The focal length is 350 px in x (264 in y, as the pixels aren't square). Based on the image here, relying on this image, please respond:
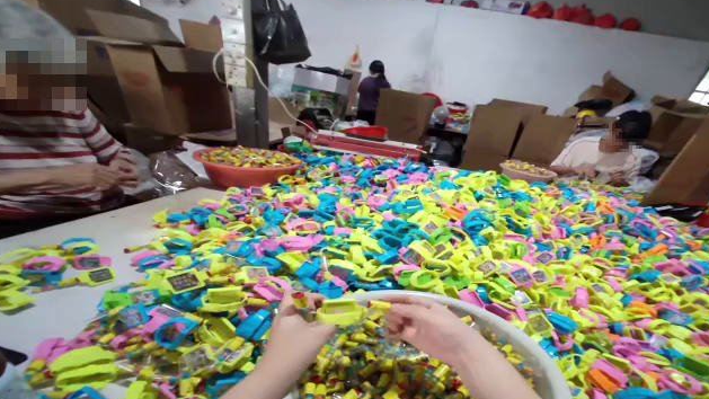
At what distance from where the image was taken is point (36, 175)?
3.203 feet

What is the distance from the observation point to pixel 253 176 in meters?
1.357

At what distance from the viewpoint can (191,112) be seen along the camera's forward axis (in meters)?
1.998

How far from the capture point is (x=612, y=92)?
13.824 ft

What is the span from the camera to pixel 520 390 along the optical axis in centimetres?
26.8

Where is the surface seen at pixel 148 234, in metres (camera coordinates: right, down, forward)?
(-0.502, 0.129, 0.951)

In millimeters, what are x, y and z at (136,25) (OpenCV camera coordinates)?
(-876, -920, 1858)

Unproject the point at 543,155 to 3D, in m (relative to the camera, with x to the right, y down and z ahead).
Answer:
(1.736, -0.516, 3.148)

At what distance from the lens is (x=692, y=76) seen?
5.499m

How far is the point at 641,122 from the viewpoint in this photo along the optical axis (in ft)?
6.480

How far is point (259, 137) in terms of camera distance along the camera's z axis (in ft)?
5.569

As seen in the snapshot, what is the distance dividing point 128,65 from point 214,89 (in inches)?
23.55

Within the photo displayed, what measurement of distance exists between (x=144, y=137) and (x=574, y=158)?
2.475 m

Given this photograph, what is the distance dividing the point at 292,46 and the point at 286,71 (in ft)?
4.033

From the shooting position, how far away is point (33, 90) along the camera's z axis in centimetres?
140.3
